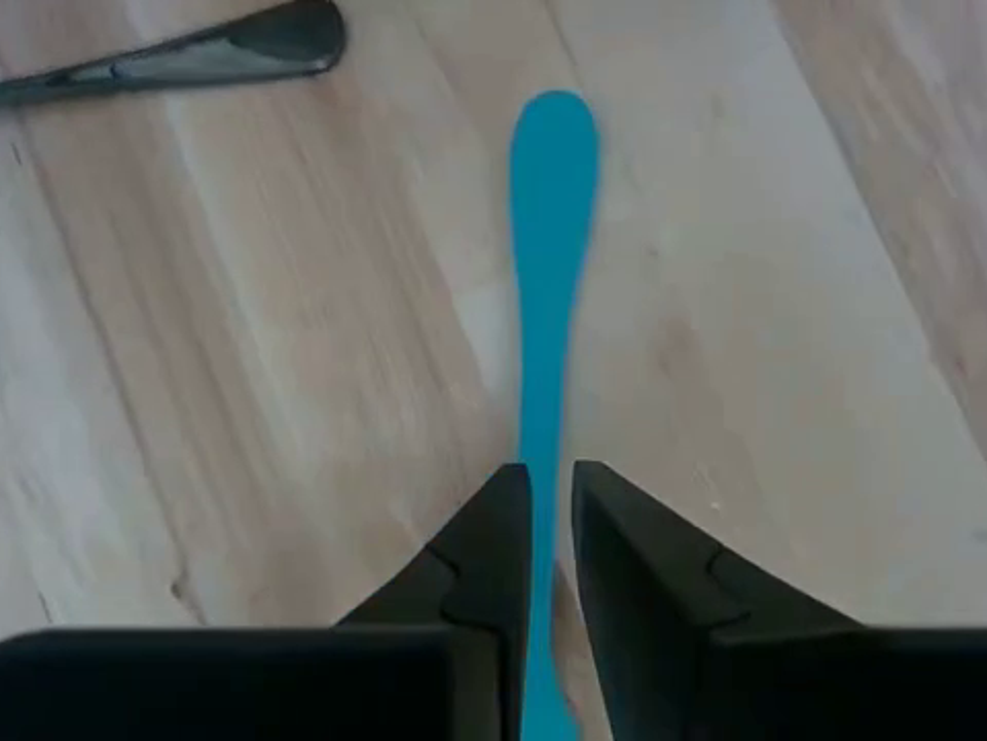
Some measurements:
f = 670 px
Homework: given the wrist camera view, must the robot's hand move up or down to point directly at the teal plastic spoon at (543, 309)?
Nudge it up.
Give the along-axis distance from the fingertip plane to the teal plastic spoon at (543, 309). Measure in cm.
Around 4.2 cm to go.
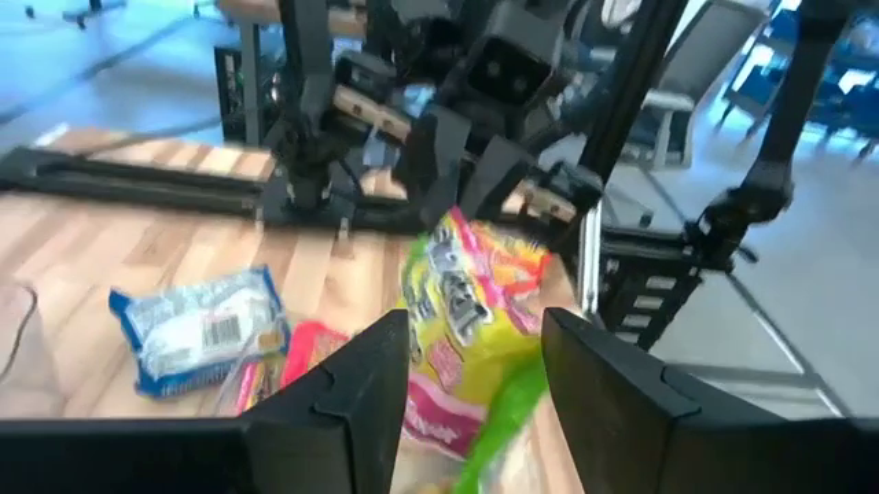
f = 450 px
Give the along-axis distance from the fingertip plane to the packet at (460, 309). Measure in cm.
Around 2.6 cm to go.
